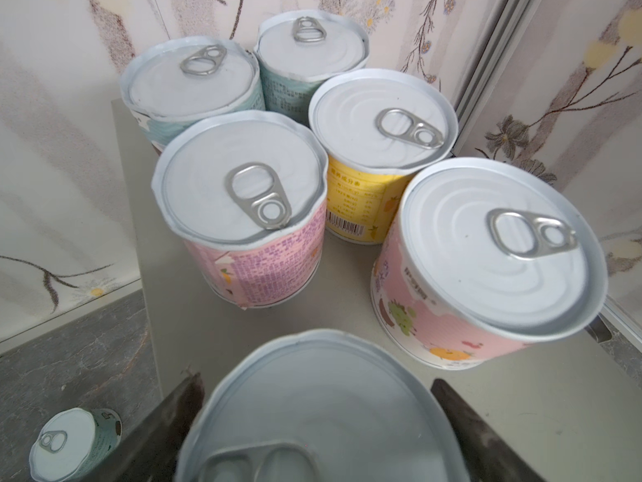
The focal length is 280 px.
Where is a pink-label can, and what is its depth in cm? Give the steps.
Location: (239, 178)
Edges: (187, 248), (326, 154)
Apparent size = √((326 - 187)² + (248 - 154)²) = 168 px
Physical size ≈ 7.0 cm
Distance from the camera = focal length · physical size / apparent size = 280 · 7.0 / 168 = 11.7 cm
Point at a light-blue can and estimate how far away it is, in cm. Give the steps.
Location: (192, 78)
Edges: (131, 110), (255, 58)
Apparent size = √((255 - 131)² + (110 - 58)²) = 134 px
Physical size ≈ 7.3 cm
Distance from the camera = focal length · physical size / apparent size = 280 · 7.3 / 134 = 15.3 cm
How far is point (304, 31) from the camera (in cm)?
18.2
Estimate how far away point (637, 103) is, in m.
0.438
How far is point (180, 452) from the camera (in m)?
0.072
